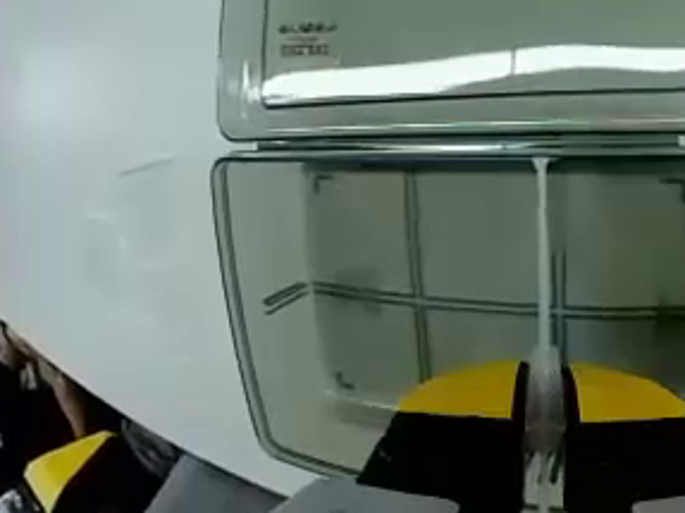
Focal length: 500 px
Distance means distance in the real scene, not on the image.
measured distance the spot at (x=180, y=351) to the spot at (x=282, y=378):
11.5 centimetres
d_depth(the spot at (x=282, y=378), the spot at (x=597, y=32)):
9.2 centimetres
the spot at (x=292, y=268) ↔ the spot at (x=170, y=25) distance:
14.2 centimetres
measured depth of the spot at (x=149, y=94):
25.4 centimetres
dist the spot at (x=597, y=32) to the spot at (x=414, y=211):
9.2 centimetres
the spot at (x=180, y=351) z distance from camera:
29.0 centimetres
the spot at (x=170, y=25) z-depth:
23.5 centimetres
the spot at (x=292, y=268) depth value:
20.7 centimetres
